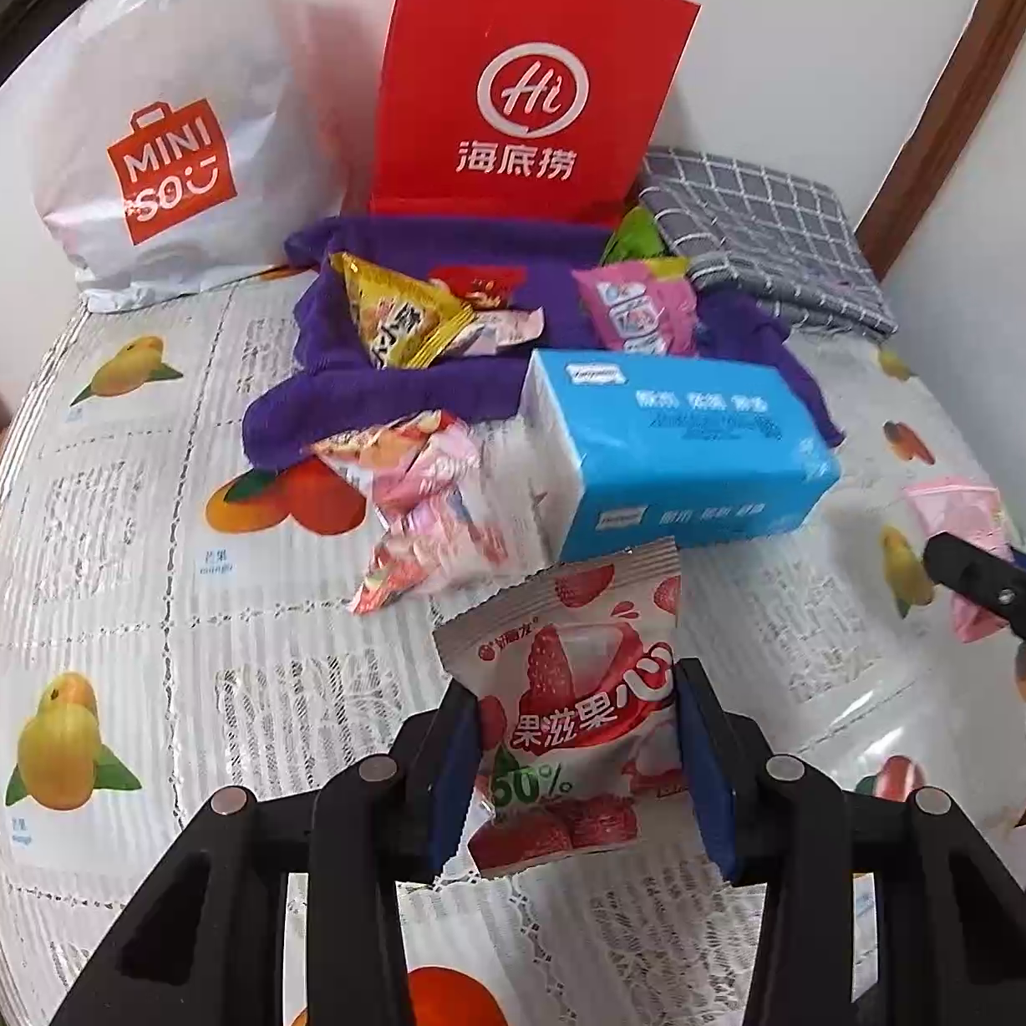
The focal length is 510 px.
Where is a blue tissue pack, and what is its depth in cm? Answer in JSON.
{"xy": [646, 448], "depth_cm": 21.3}
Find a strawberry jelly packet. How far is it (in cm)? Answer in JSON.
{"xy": [567, 659], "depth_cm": 11.5}
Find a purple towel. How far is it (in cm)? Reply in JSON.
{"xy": [339, 391], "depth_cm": 22.3}
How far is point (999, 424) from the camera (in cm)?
52.2
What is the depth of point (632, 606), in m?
0.122
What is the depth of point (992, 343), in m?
0.499
